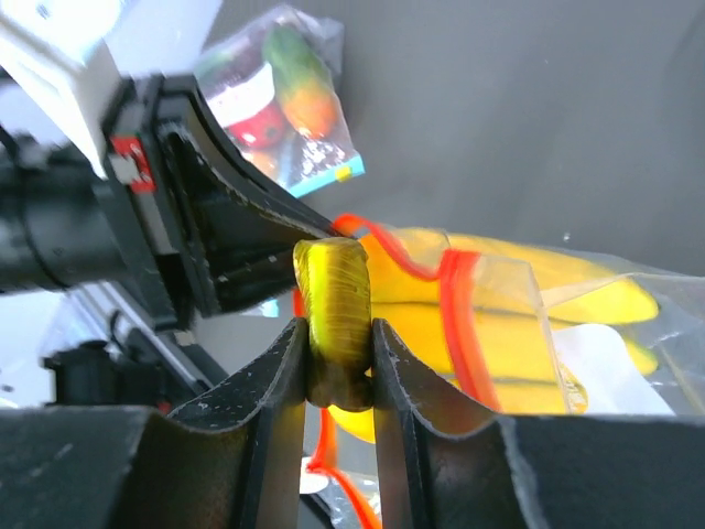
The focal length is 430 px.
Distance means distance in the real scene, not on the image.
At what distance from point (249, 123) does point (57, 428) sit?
0.45 meters

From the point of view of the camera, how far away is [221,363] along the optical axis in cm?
52.4

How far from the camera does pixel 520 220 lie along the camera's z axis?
0.36m

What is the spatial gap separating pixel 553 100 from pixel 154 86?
326mm

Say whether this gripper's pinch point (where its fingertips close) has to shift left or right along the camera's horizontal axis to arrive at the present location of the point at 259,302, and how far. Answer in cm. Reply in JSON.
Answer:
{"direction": "left", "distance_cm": 4.3}

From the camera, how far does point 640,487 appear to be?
0.03 m

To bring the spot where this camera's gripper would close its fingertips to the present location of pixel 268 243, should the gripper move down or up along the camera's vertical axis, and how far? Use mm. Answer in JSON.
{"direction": "up", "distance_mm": 32}

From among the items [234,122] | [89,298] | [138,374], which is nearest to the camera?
[234,122]

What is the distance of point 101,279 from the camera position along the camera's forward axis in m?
0.18

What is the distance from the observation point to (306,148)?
0.41 meters

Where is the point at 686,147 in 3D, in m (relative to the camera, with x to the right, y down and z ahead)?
(0.243, -0.088, 0.310)

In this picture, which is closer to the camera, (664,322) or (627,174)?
(664,322)

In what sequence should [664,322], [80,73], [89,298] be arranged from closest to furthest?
[80,73], [664,322], [89,298]

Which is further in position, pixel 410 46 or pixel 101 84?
pixel 410 46

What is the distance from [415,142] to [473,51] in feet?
0.33

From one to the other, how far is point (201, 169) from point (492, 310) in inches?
5.61

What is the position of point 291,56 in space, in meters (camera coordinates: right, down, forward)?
(-0.060, -0.209, 0.425)

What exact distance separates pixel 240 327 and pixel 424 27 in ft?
1.28

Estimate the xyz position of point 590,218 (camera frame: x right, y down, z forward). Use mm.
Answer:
(187, -39, 336)

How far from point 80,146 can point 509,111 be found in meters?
0.35

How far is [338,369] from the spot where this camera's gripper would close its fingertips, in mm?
24

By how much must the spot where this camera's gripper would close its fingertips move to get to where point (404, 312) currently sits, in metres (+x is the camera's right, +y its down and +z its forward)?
(0.027, -0.001, 0.042)

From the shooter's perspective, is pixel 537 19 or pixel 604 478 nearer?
pixel 604 478

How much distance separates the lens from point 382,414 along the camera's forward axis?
0.337ft

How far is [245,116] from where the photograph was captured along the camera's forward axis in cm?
43.7

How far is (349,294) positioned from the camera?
13.2 cm

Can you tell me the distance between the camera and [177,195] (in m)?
0.16
